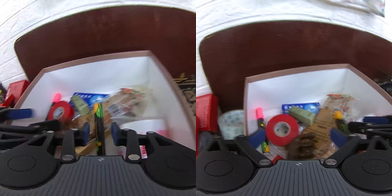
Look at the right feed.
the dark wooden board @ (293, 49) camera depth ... 27.4 cm
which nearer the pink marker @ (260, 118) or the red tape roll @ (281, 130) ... The red tape roll
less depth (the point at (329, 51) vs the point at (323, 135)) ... The point at (323, 135)
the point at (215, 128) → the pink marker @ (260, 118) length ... 12.9 cm
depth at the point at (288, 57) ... 28.1 cm
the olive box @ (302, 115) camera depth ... 25.4 cm
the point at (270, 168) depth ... 5.5 cm
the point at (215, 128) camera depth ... 23.6 cm
